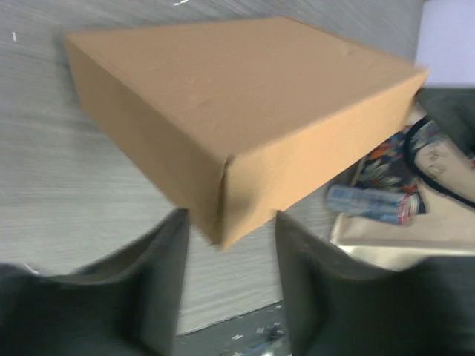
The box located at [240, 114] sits 5.4 centimeters from the gripper's fingertips.
